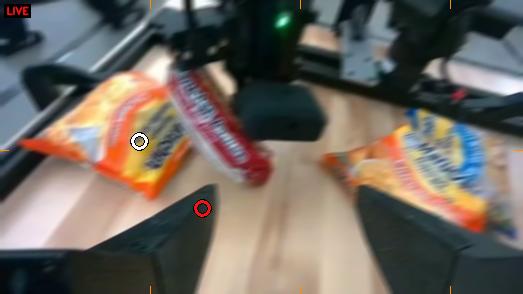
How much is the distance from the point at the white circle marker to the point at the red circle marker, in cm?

18.4 cm

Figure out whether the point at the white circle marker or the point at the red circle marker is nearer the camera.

The point at the red circle marker

